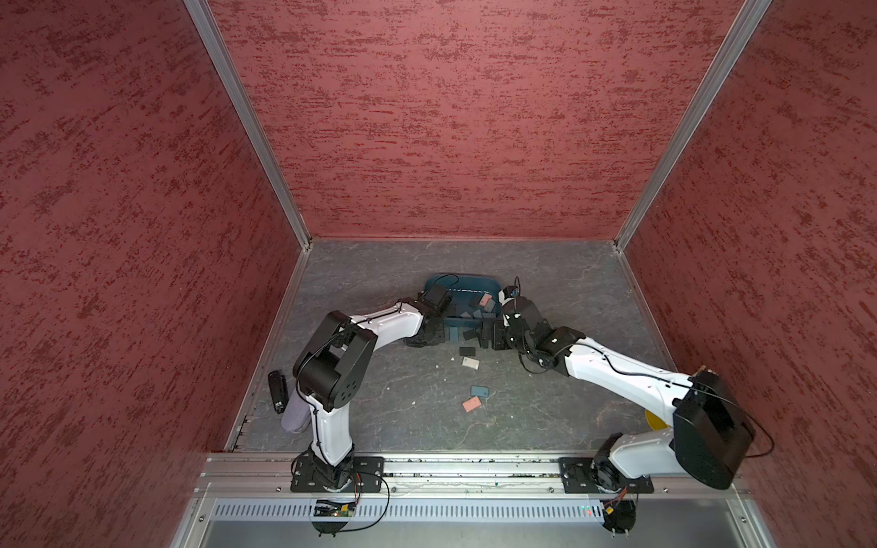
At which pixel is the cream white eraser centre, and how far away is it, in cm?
(469, 361), 93.0 cm
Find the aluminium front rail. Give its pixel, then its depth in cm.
(407, 477), 76.6 cm
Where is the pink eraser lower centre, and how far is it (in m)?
(474, 403), 0.854 m
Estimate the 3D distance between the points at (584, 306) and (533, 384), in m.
0.325
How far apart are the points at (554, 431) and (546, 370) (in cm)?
31.9
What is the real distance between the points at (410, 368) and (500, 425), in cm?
27.9
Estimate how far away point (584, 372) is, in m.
0.559
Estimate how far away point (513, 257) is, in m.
1.193
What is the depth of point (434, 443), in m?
0.805
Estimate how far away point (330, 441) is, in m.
0.589
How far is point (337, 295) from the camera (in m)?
1.077
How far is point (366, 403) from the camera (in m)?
0.859
